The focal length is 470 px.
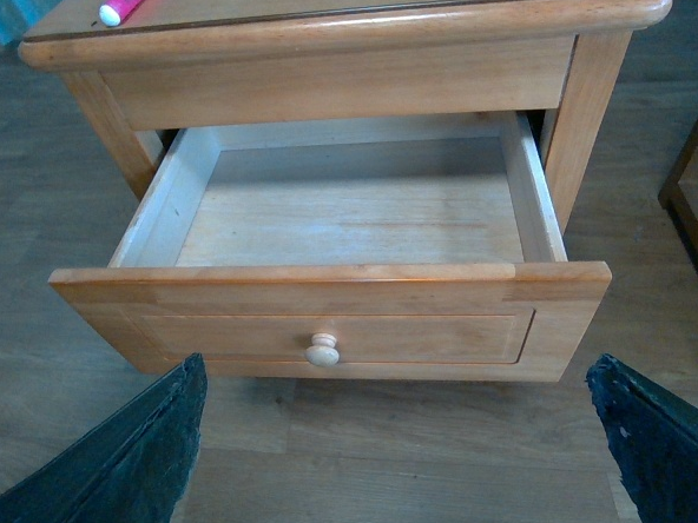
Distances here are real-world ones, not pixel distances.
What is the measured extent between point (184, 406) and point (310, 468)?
57.9cm

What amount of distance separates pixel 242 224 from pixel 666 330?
24.00 inches

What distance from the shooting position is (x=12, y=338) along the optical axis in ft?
2.68

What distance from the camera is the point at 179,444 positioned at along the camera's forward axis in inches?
3.46

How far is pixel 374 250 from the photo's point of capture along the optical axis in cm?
45.4

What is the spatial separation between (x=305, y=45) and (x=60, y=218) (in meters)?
0.90

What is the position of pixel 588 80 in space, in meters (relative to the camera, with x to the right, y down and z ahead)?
(0.184, -0.139, 0.354)

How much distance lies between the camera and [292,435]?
0.65m

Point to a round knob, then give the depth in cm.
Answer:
(322, 351), 33.5 cm

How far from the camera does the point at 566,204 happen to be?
1.494 feet

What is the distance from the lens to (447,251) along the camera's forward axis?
0.44 metres

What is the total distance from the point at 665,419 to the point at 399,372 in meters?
0.32

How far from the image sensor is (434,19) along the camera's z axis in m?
0.32

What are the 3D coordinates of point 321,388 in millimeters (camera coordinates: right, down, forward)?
(-40, 184, 683)

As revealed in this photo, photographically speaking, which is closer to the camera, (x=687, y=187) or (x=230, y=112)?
(x=230, y=112)

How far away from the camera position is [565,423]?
60.8 centimetres

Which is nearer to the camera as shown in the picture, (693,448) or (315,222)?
(693,448)

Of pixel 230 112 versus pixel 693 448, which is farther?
pixel 230 112
